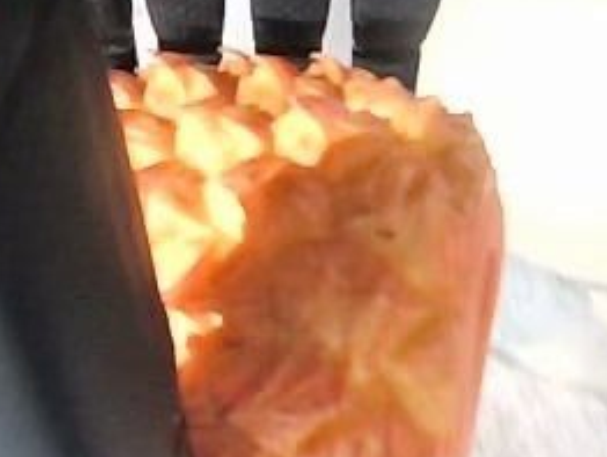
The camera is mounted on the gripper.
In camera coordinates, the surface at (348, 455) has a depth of 10.0 cm.
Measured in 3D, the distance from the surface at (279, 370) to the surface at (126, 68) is 6.8 cm.
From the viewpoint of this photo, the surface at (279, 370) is 9.9 cm away.
